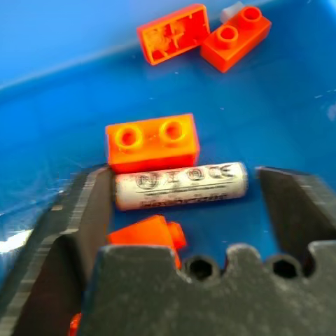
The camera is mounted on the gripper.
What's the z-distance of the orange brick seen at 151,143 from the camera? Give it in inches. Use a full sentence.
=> The orange brick seen at 151,143 is at a depth of 3.9 in.
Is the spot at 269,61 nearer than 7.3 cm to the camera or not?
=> no
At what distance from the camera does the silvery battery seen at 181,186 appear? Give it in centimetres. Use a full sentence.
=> The depth of the silvery battery seen at 181,186 is 10.2 cm.
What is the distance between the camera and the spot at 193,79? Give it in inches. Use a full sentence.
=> The spot at 193,79 is at a depth of 5.0 in.
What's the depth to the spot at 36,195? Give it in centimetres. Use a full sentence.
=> Relative to the camera, the spot at 36,195 sits at a depth of 11.1 cm.
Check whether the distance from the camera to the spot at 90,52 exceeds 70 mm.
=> yes
